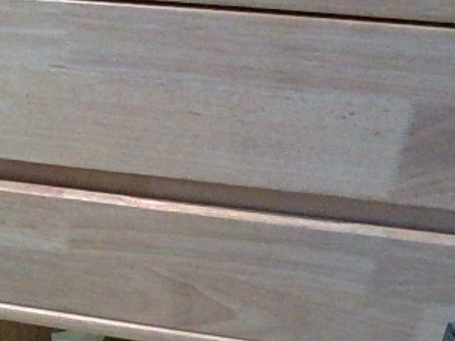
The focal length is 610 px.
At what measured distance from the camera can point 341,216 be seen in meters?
0.47

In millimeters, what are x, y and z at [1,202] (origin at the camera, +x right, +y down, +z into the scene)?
(-186, 26, 479)

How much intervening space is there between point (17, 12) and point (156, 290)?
248 millimetres

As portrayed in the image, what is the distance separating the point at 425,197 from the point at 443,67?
0.310ft

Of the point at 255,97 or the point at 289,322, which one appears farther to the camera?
the point at 289,322

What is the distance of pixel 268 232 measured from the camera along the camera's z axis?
470 millimetres

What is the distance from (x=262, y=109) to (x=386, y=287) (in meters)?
0.18

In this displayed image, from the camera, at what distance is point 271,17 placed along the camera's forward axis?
39.5 cm

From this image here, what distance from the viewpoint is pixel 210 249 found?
0.48 m

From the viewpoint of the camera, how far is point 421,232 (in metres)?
0.47

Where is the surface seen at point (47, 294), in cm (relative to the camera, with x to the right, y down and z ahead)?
(-16.1, 11.2, 52.2)

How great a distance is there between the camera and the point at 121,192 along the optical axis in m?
0.48

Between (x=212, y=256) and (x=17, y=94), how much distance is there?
0.20 meters

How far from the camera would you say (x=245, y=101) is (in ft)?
1.39

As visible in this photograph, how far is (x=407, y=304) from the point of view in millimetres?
491

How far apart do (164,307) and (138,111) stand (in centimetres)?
18.1

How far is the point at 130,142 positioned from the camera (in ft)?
1.46

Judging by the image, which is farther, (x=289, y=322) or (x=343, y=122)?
(x=289, y=322)

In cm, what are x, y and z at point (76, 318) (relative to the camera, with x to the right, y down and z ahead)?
(-13.7, 13.5, 52.9)

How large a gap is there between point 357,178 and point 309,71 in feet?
0.29

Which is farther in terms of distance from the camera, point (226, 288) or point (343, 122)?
point (226, 288)
